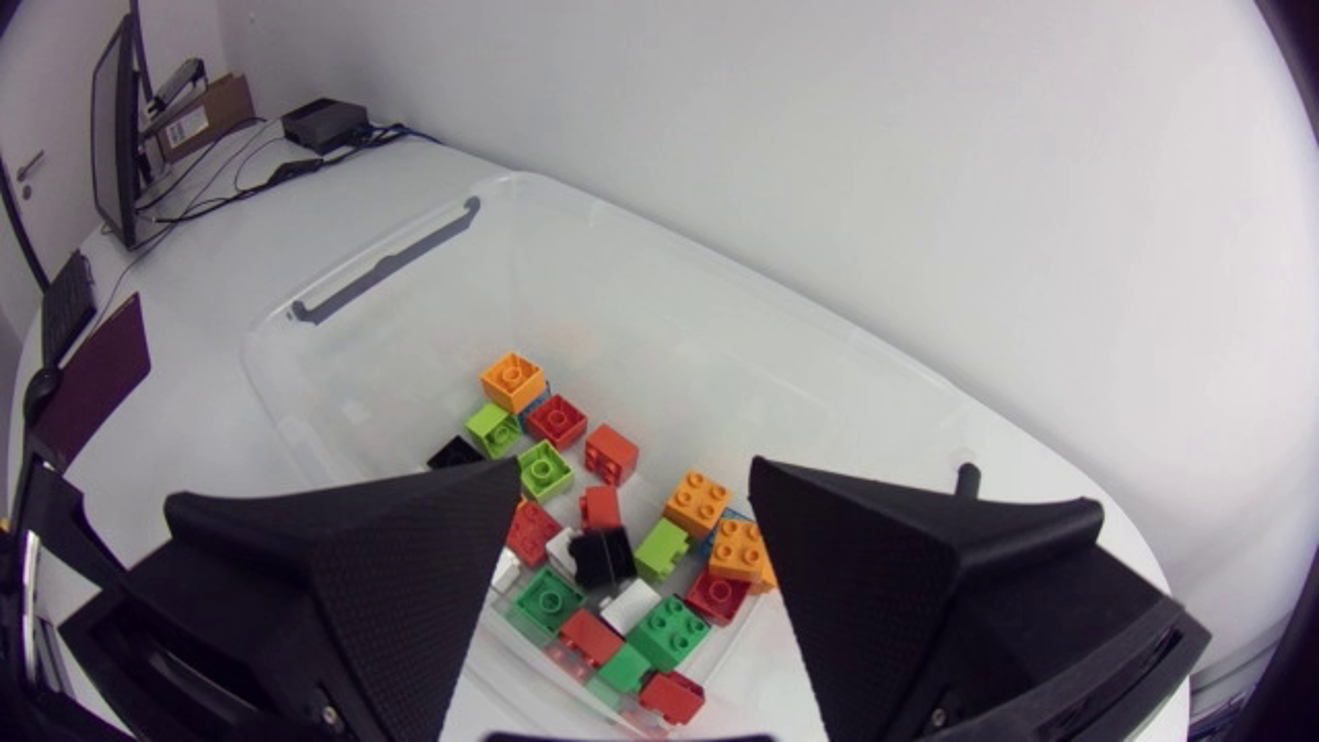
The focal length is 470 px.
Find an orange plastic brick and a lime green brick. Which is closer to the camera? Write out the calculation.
Orange plastic brick: at (697, 501), depth ~ 26.8 cm
Lime green brick: at (547, 473), depth ~ 30.2 cm
Compare the depths: 26.8 < 30.2
Closer: orange plastic brick
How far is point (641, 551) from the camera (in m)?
0.254
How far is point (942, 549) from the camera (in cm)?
4.5
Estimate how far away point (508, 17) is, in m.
0.475
